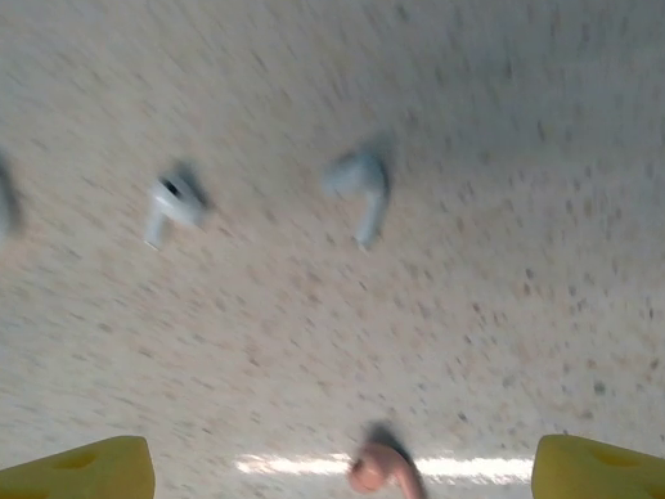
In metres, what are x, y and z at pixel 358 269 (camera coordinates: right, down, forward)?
(0.010, 0.008, 0.188)

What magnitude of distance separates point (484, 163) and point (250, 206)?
0.294ft

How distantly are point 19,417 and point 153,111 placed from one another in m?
0.170

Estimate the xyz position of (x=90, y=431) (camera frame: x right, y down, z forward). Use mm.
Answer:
(-116, 87, 235)

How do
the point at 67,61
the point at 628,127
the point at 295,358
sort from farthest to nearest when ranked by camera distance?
the point at 67,61 → the point at 295,358 → the point at 628,127

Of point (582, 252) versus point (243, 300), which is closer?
point (582, 252)

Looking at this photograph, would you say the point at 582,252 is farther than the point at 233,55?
No

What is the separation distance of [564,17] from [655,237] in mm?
75

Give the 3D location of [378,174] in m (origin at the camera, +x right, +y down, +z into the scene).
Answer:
(0.016, -0.026, 0.178)

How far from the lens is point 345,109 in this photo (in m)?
0.186

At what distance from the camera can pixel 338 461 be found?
195mm

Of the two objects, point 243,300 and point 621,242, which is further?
point 243,300

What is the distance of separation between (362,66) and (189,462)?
0.588 ft

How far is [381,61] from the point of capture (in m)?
0.181

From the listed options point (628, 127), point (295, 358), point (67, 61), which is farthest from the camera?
point (67, 61)

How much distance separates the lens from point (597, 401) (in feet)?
0.536

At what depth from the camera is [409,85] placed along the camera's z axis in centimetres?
17.8

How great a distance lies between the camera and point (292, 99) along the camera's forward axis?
192mm

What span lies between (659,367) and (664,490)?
4.22 inches

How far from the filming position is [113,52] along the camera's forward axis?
217mm

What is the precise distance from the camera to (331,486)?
196 millimetres

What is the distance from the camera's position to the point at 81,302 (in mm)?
232

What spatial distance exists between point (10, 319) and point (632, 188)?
0.275m
